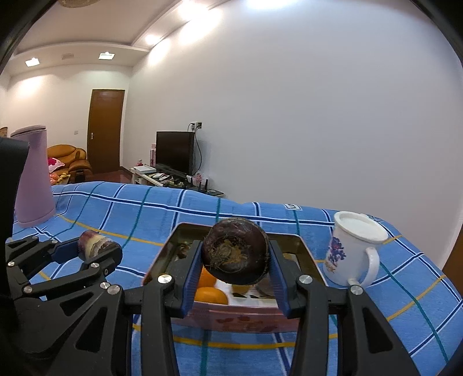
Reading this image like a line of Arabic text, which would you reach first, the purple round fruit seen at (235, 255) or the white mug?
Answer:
the white mug
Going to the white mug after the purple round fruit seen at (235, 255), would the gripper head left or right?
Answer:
right
